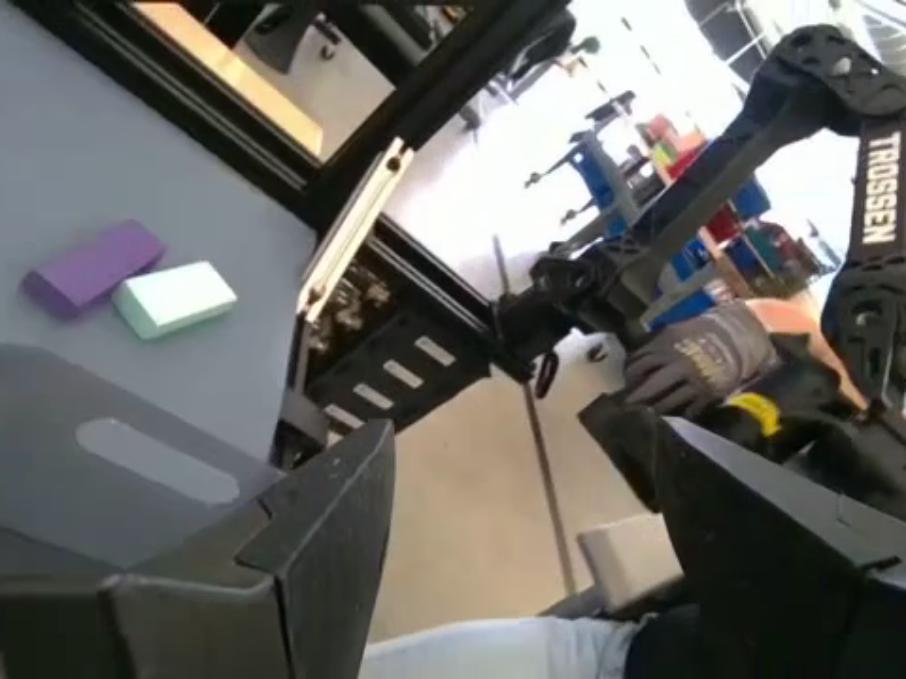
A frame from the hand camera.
Is the gripper to the left of the purple block in the image? Answer: No
How far does the TCP still need to travel forward to reach the level of the purple block? Answer: 0.175m
